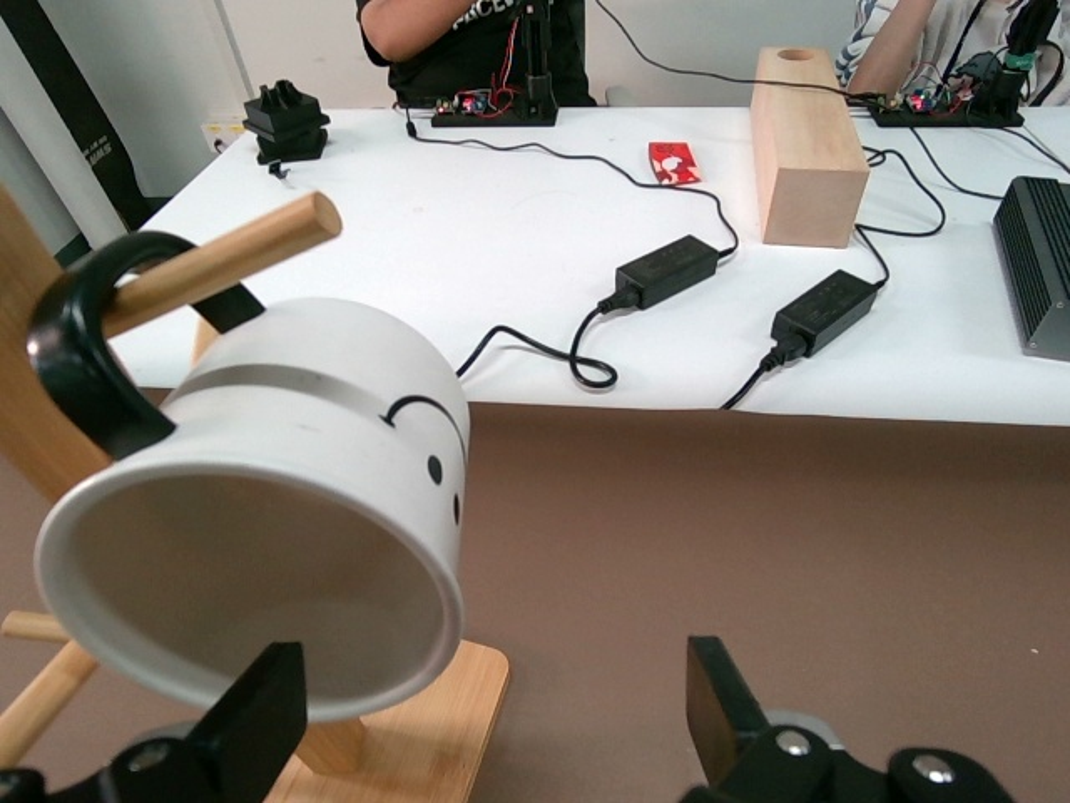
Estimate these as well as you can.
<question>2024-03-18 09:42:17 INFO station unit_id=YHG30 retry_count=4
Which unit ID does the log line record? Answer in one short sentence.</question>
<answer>The unit ID recorded is YHG30.</answer>
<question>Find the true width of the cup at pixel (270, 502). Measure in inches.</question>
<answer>roughly 4.6 inches</answer>
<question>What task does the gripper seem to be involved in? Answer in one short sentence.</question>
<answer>It seems to be hanging a mug on a rack or taking it off.</answer>
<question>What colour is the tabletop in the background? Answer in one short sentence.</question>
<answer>The tabletop is white.</answer>
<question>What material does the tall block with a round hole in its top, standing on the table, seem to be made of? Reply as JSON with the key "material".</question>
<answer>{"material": "wood"}</answer>
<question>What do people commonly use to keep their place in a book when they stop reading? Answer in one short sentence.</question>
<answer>People commonly use a bookmark.</answer>
